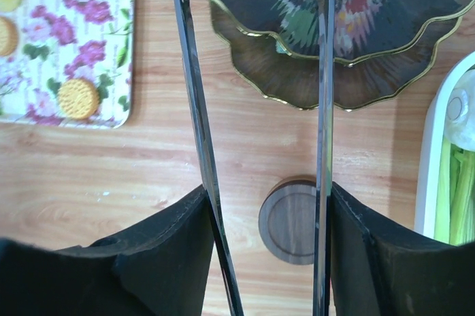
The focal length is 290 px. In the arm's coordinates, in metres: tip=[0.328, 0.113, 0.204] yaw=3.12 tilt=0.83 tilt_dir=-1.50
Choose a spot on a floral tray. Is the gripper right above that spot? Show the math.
Floral tray: pixel (73, 24)
Where the gripper would land: (283, 158)
Offset right in the image ≈ -0.253 m
Offset up in the image ≈ 0.163 m
Image right, in the arm's axes = (cos(yaw), sin(yaw)) = (cos(3.12), sin(3.12)) = (-1.000, 0.022)
Image up, in the arm's axes = (-sin(yaw), cos(yaw)) = (-0.022, -1.000)
Move = offset right × image right + offset up × image up = -0.253 × (-1.000, 0.022) + 0.163 × (-0.022, -1.000) = (0.249, -0.169) m
Goal = tip + move = (0.328, 0.113) + (0.249, -0.169) = (0.577, -0.056) m
Length of the move = √(0.249² + (-0.169)²) = 0.301 m
Lined up (within 0.02 m)? 0.301 ≥ 0.02, so no
